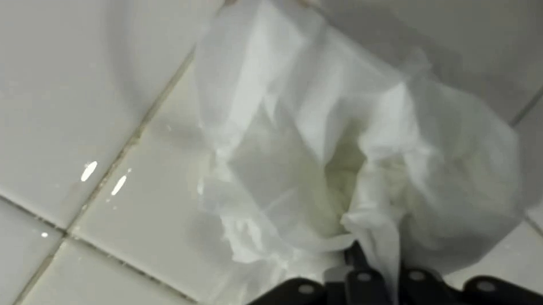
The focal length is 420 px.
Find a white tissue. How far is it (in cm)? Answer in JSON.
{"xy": [366, 157], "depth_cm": 14.5}
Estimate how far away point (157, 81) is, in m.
0.137
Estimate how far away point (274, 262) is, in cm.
16.3
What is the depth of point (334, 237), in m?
0.146
